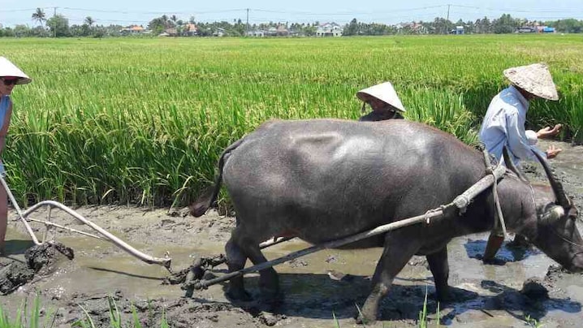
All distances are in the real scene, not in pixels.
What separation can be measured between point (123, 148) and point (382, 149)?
127 inches

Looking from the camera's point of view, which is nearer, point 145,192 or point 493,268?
point 493,268

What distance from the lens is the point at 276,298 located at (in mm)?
4306

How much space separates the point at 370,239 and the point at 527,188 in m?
1.05

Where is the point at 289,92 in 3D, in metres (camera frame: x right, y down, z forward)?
(-0.03, -0.97, 8.62)

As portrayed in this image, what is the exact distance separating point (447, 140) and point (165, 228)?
2.89m

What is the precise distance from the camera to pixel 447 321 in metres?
4.04

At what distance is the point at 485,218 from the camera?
403cm

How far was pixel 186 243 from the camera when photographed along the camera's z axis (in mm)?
5493

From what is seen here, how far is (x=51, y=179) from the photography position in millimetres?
6309

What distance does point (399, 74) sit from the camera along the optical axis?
43.0 feet

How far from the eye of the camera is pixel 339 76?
1316 cm

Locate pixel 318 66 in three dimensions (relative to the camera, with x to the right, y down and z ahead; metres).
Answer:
(0.67, -2.39, 15.69)

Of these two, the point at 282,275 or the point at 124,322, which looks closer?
the point at 124,322

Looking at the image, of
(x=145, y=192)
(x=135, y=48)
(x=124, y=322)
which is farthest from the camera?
(x=135, y=48)

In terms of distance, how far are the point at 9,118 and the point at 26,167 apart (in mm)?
1612

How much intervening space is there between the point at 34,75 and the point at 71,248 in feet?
32.3

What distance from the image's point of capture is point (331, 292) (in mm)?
4494

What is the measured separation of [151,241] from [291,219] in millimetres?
2027

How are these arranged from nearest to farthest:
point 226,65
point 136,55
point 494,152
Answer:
point 494,152 → point 226,65 → point 136,55

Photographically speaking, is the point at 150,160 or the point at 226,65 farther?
the point at 226,65

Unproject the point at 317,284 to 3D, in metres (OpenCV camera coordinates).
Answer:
(0.19, 0.88, 4.66)

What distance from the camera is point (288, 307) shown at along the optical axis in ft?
13.9
